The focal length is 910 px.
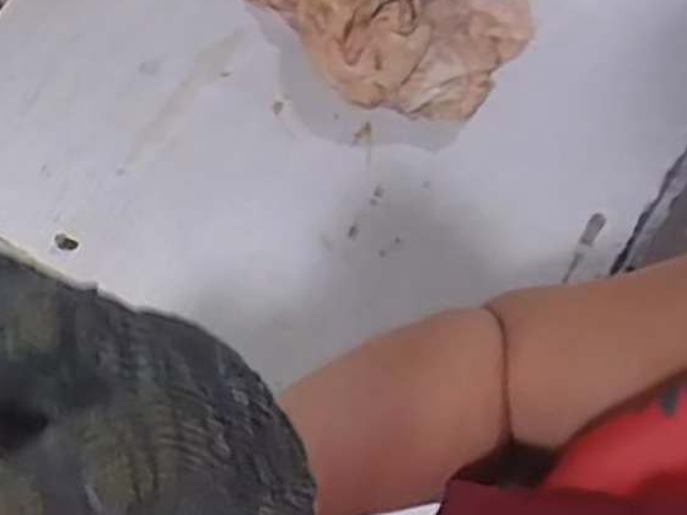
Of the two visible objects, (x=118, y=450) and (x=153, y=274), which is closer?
(x=118, y=450)

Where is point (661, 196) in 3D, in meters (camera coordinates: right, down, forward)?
(0.211, -0.042, 0.644)

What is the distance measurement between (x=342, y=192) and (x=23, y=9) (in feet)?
0.89

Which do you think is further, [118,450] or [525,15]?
[525,15]

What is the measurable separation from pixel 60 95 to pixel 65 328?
1.555 feet

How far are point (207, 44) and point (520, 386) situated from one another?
370 millimetres

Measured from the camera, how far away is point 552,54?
26.32 inches

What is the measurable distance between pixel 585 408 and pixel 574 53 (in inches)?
15.27

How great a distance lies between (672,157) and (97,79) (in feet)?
1.31

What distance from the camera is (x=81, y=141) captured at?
1.983 feet

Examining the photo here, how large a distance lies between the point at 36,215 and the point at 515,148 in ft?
1.07

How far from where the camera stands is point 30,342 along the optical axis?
173mm

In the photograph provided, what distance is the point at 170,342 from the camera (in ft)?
0.67

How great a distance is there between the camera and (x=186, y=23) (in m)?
0.65

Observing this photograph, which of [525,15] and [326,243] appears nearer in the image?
[326,243]

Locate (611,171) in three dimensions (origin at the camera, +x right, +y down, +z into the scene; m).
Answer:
(0.178, -0.059, 0.640)

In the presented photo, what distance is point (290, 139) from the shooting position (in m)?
0.63

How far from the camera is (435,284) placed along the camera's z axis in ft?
1.95

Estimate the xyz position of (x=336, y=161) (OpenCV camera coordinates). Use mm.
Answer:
(-6, -66, 624)

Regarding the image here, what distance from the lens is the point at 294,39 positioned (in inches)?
25.23

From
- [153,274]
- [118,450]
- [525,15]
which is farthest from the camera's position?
[525,15]

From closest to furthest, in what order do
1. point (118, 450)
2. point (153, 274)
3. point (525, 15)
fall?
point (118, 450) → point (153, 274) → point (525, 15)

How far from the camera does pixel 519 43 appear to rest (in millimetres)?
662
